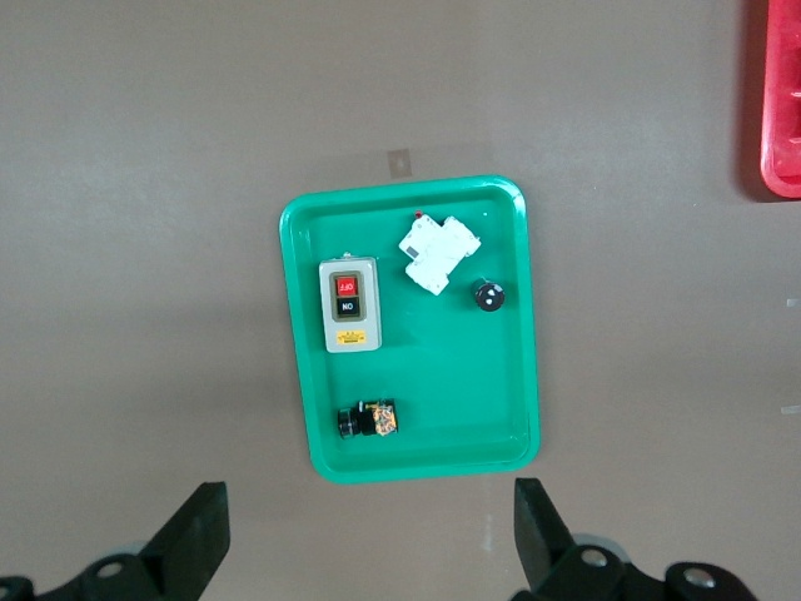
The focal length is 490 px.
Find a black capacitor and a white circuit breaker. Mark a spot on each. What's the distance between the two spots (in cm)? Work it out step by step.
Black capacitor: at (488, 294), depth: about 50.1 cm
White circuit breaker: at (348, 278), depth: about 50.2 cm
Difference in the image plane: about 14.6 cm
Depth difference = 50.2 - 50.1 = 0.1 cm
Distance = sqrt(difference in the image plane^2 + depth difference^2) = sqrt(14.6^2 + 0.1^2) = 14.6 cm
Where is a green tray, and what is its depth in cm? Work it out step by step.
Location: (454, 363)
Opposite edges: (398, 184), (428, 476)
Size in the image = sqrt((428 - 398)^2 + (476 - 184)^2) = 294 px
Actual size: about 33.4 cm
Distance = focal length * actual size / size in the image = 490 * 33.4 / 294 = 55.7 cm
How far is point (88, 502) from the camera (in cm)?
61.2
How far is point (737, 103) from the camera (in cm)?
51.1
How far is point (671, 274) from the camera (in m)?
0.542
